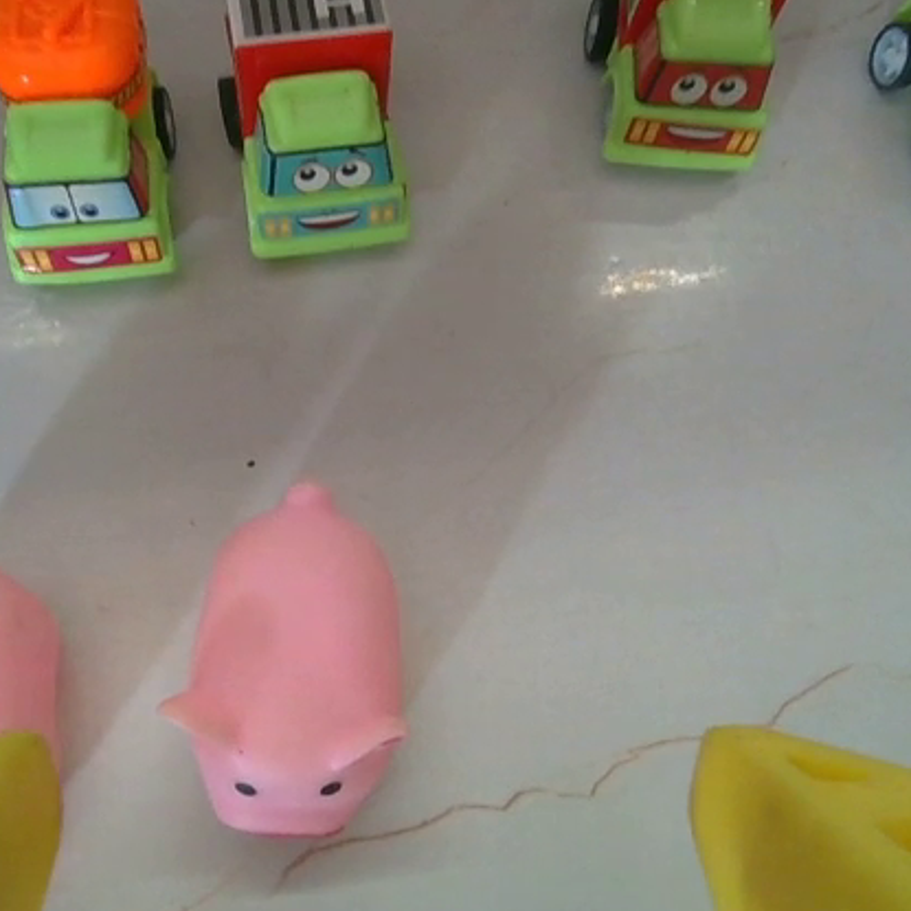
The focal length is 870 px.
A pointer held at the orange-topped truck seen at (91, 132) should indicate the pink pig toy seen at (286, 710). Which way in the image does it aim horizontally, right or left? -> Right
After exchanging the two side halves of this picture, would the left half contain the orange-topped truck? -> No
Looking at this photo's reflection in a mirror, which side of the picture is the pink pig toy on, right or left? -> Right
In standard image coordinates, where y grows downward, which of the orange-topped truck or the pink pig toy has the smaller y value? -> The orange-topped truck
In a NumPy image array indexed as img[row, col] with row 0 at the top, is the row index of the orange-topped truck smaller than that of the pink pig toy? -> Yes
